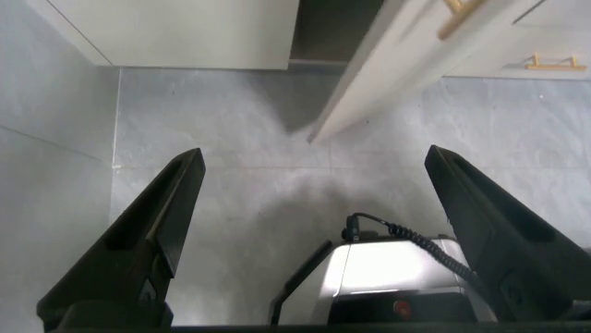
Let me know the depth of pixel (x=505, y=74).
~77.7 centimetres
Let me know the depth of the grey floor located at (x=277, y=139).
~79.3 centimetres
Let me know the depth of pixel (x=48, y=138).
~52.9 centimetres
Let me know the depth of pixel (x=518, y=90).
~90.9 centimetres
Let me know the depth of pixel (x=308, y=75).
~83.1 centimetres
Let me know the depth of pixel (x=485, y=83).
~89.4 centimetres
